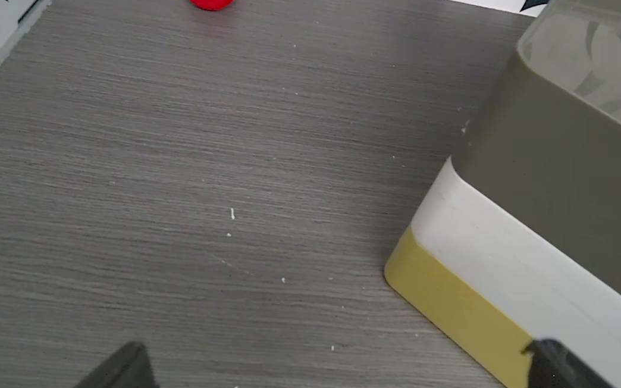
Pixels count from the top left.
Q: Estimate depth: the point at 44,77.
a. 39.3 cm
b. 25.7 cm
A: a
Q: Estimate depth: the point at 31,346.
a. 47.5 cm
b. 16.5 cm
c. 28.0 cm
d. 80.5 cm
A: c
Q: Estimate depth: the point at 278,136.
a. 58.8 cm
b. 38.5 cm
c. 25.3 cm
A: b
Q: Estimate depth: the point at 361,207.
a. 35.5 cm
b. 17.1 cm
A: a
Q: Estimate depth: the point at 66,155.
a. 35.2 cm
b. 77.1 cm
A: a
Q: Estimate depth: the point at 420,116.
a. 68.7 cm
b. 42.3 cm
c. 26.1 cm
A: b
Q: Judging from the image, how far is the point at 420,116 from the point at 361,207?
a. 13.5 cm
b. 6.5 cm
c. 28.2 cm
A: a
